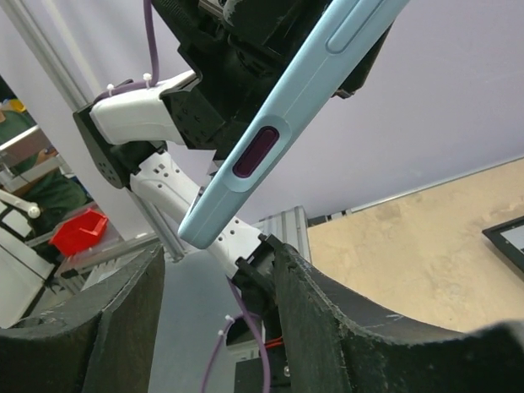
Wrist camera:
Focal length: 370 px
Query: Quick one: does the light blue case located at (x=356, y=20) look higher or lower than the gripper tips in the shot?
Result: Higher.
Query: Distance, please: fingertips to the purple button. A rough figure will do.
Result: ~7 centimetres.
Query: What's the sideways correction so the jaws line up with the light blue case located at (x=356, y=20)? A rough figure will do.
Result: Right: 3 centimetres.
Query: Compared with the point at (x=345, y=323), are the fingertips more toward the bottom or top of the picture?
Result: Top.
